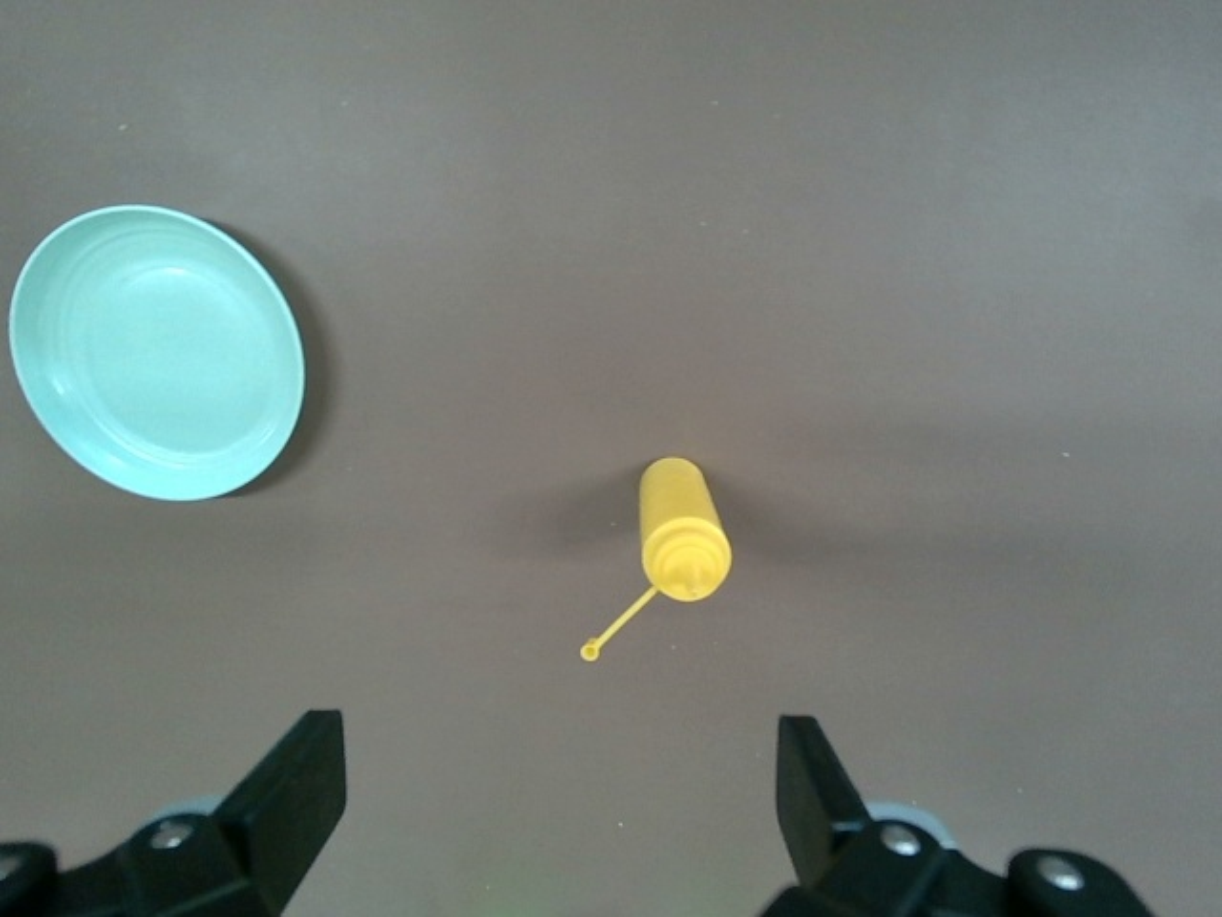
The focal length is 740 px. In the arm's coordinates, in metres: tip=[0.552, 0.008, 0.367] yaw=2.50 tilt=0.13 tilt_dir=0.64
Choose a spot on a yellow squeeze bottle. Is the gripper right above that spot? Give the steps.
Yellow squeeze bottle: pixel (684, 545)
Where the gripper would land: (613, 423)
Error right in the image ≈ 0.041 m
Error up in the image ≈ -0.039 m
Image right, in the arm's axes = (cos(yaw), sin(yaw)) = (cos(2.50), sin(2.50)) = (-0.801, 0.598)
Image up, in the arm's axes = (-sin(yaw), cos(yaw)) = (-0.598, -0.801)
Move = error right · image right + error up · image up = 0.041 · (-0.801, 0.598) + (-0.039) · (-0.598, -0.801) = (-0.010, 0.056) m
Target = tip + move = (0.552, 0.008) + (-0.010, 0.056) = (0.542, 0.064) m
Length of the move = √((-0.010)² + 0.056²) = 0.057 m
Lined up (within 0.02 m)? 0.057 ≥ 0.02, so no
